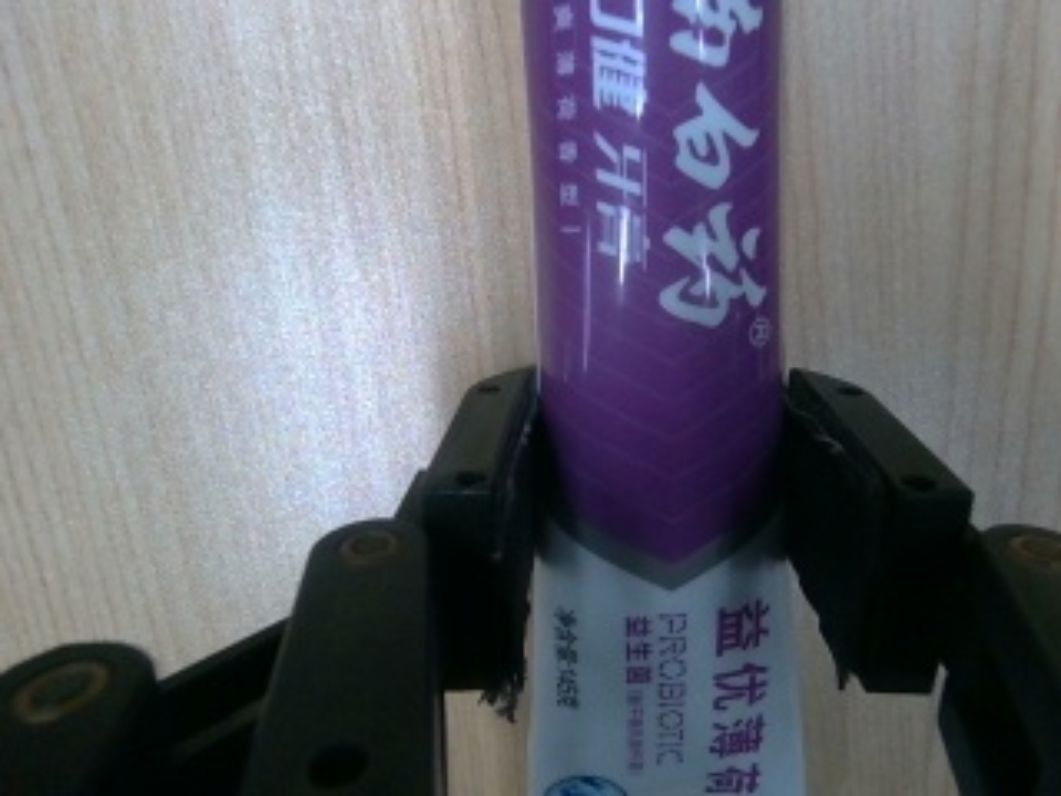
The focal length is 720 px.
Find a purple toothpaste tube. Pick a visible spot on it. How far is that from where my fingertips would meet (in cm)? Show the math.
Where the fingertips would meet: pixel (646, 439), depth ~ 11.2 cm
Purple toothpaste tube: pixel (664, 688), depth ~ 8.1 cm
Forward = object depth - fingertip depth = 8.1 - 11.2 = -3.1 cm
Right of the fingertips ~ 0.0 cm
Down from the fingertips ~ 2.6 cm
Straight-line distance = sqrt(forward**2 + right**2 + down**2) = sqrt((-3.1)**2 + 0.0**2 + 2.6**2) = 4.0 cm
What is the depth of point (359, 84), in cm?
9.7
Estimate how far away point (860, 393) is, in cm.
8.4
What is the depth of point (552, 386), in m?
0.079
